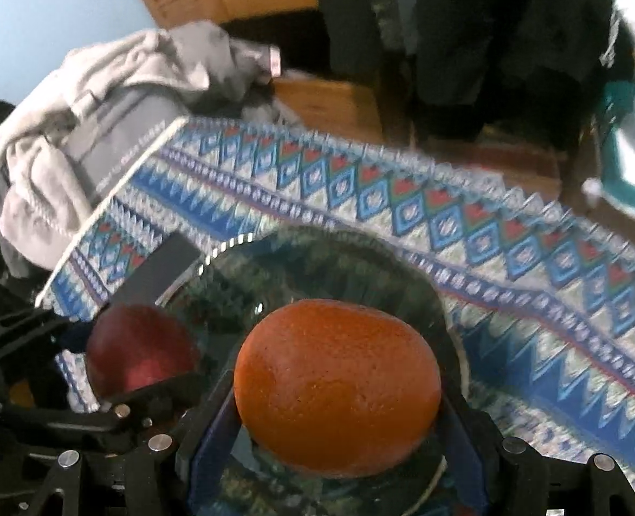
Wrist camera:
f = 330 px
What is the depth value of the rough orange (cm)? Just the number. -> 8.1
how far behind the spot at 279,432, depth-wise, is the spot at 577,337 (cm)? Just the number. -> 9.1
